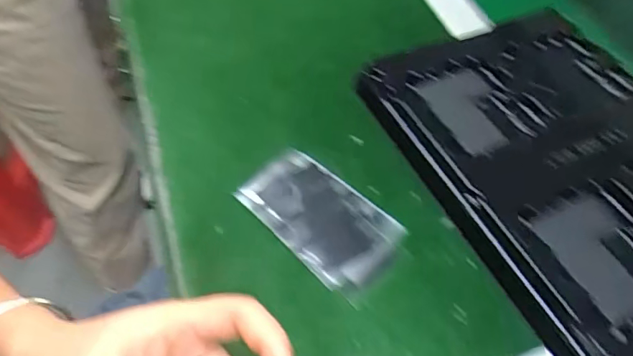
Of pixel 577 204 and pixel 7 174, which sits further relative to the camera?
pixel 7 174

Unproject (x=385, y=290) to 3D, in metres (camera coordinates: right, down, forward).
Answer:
(0.044, 0.072, 0.306)

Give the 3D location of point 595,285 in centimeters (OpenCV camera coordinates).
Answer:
(17.2, 6.6, 29.5)

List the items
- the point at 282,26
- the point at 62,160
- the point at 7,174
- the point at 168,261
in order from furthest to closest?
the point at 7,174 > the point at 62,160 > the point at 282,26 > the point at 168,261

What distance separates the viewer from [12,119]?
0.621 meters

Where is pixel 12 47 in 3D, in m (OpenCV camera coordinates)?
(-0.358, -0.154, 0.562)

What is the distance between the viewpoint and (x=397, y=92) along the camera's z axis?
386mm

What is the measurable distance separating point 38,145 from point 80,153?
0.173 ft

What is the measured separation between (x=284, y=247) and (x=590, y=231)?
0.669 ft

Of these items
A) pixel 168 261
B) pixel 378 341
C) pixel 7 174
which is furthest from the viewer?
pixel 7 174

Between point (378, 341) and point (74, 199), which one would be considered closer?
point (378, 341)

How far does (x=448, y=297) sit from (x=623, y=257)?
0.117m

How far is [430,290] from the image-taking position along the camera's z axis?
0.309 m

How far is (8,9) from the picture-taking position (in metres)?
0.539

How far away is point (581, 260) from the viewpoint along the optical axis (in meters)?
0.304

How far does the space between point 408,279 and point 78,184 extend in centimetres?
57.2

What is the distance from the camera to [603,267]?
0.303 metres

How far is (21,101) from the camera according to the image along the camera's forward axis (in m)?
0.601

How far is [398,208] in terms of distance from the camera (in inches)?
13.53

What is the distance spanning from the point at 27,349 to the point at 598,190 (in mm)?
357

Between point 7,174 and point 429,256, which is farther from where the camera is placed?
point 7,174

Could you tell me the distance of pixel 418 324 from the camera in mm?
295

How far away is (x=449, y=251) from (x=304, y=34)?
0.944 feet
